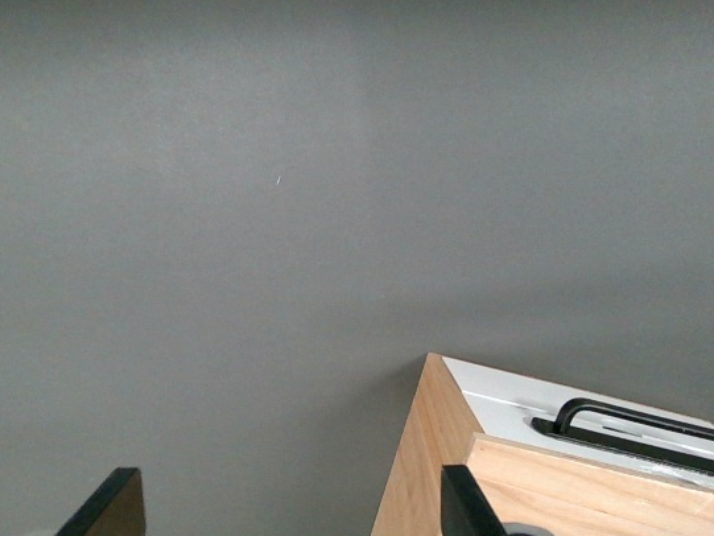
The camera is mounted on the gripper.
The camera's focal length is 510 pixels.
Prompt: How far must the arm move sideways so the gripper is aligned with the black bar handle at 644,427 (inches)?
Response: Should be 11.3 inches right.

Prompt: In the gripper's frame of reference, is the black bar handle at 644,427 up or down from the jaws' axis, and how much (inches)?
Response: Move the gripper 2.6 inches down.

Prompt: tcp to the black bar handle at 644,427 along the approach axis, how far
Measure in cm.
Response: Approx. 27.4 centimeters.

